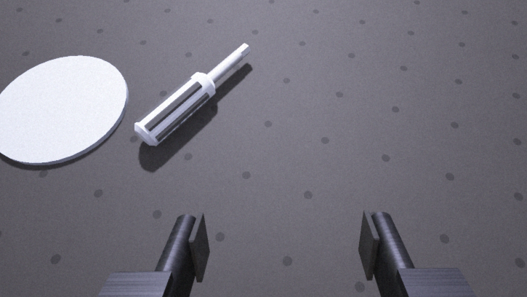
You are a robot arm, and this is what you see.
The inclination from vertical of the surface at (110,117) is 90°.
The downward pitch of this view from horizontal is 61°.
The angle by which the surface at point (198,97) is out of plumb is 37°.
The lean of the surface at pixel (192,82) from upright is 83°.
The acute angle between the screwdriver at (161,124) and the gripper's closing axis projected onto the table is 51°.
